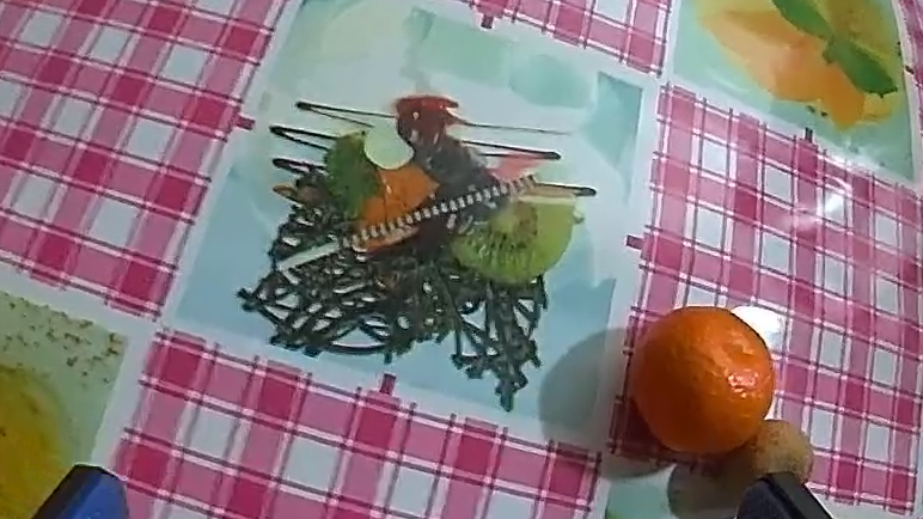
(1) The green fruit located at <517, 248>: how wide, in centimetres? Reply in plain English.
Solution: From the image, the width of the green fruit located at <517, 248> is estimated at 2.2 centimetres.
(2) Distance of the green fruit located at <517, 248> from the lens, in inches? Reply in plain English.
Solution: The z-distance from the camera to the green fruit located at <517, 248> is 8.0 inches.
